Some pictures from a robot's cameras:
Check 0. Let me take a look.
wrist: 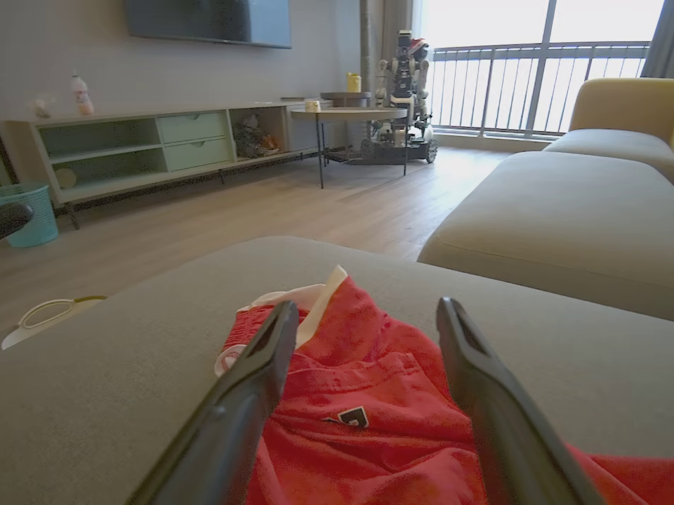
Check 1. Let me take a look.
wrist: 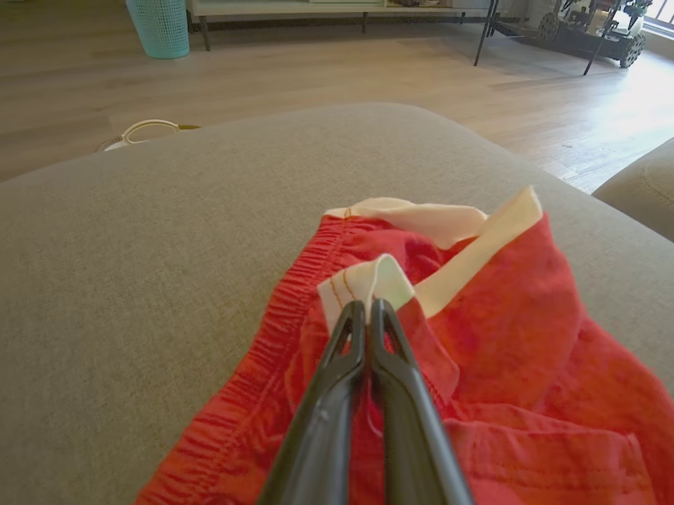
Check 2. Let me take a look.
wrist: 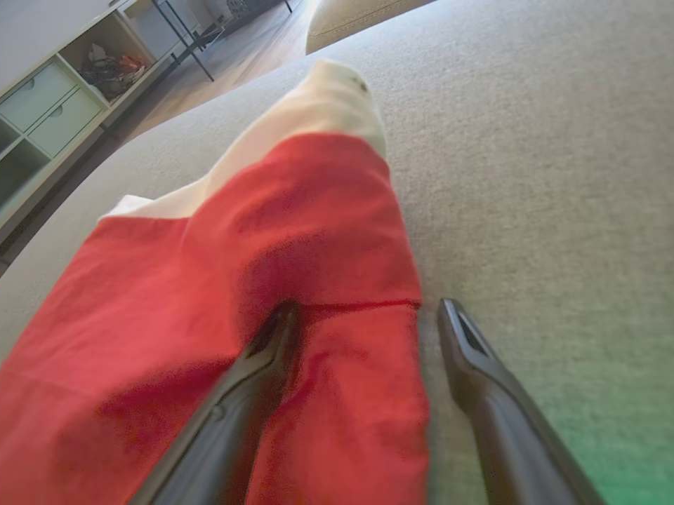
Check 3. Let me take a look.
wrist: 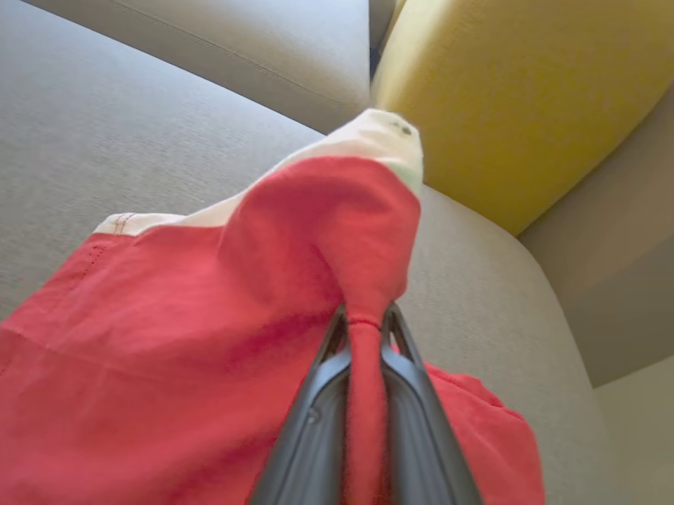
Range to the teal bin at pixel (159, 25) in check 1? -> It's about 150 centimetres away.
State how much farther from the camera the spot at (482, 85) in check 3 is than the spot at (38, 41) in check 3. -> The gap is 15 centimetres.
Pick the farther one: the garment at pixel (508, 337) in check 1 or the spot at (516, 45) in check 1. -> The spot at (516, 45) in check 1 is the farther one.
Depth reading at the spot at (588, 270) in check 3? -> Its depth is about 45 centimetres.
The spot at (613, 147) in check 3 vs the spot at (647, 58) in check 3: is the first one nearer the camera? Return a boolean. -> false
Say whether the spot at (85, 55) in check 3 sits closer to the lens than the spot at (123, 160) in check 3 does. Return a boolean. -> false
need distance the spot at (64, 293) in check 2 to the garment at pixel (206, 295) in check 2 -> Just about 6 centimetres.
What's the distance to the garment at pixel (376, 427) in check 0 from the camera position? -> About 21 centimetres.
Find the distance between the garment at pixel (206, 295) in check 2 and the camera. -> I'd say 10 centimetres.
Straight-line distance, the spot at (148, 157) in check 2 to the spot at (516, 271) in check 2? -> That's roughly 39 centimetres.
